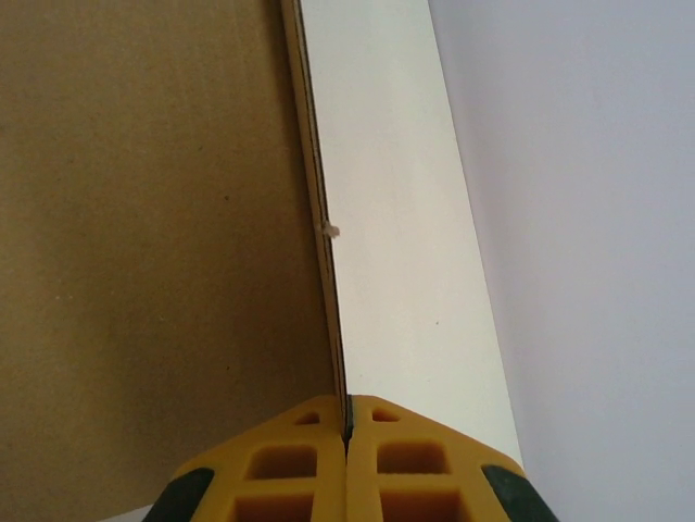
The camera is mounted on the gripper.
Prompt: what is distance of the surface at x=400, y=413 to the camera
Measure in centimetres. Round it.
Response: 8

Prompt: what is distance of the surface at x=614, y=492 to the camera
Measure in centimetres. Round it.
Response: 45

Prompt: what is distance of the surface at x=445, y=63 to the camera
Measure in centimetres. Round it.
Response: 44

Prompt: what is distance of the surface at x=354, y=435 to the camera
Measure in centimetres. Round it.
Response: 7

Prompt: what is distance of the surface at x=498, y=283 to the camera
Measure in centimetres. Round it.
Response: 48

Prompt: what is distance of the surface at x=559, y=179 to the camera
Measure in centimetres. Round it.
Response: 41

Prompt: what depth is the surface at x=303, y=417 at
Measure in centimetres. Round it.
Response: 8

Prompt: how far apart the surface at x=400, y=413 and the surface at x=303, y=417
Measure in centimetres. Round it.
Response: 2

